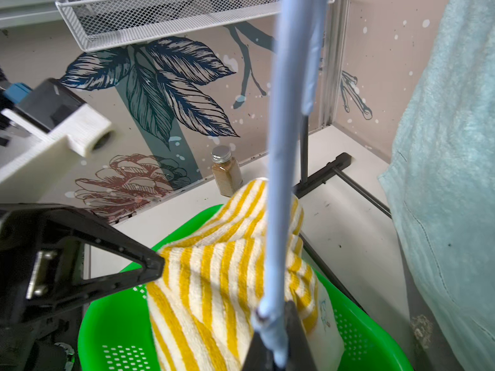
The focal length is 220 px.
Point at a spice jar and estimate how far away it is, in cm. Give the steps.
Location: (226, 169)
Endpoints: (213, 175), (238, 165)
Size in the image = √((238 - 213)² + (175 - 165)²) = 27 px
True size ≈ 5.9 cm
Depth = focal length · true size / size in the image = 220 · 5.9 / 27 = 48.1 cm
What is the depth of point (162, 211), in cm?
52.1
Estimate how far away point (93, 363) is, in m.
0.25
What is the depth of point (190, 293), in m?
0.16
